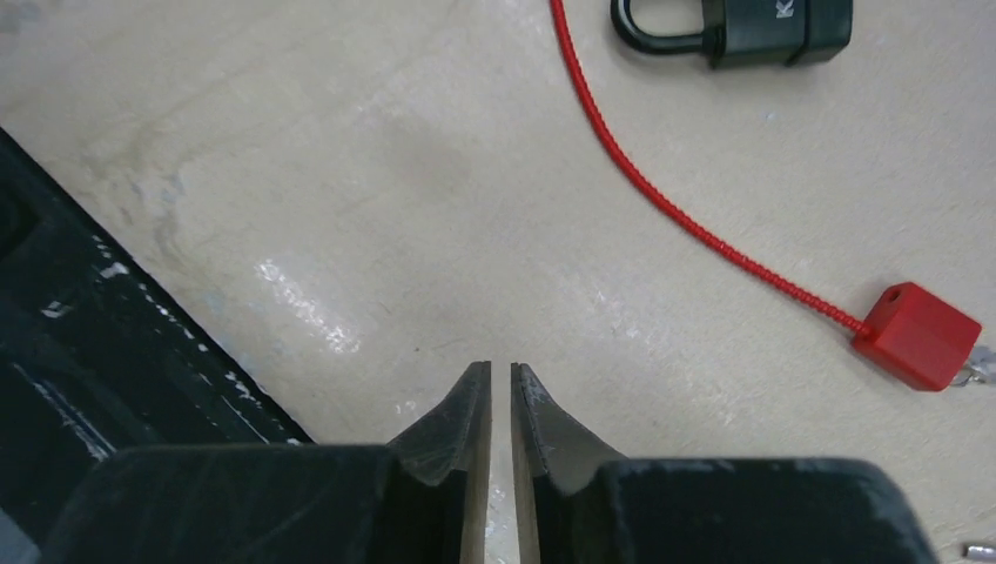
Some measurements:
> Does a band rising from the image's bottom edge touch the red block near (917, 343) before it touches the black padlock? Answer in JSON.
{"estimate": "yes"}
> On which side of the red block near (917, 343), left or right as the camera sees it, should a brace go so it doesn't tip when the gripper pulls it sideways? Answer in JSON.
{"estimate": "left"}
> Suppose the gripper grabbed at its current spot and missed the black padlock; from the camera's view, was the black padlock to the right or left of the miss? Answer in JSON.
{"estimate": "right"}
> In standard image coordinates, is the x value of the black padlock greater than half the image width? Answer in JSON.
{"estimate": "yes"}
